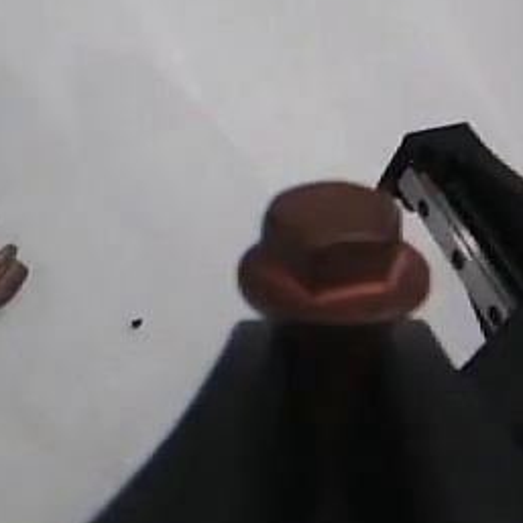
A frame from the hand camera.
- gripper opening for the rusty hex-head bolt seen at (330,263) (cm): 2
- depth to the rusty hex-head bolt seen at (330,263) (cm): 10
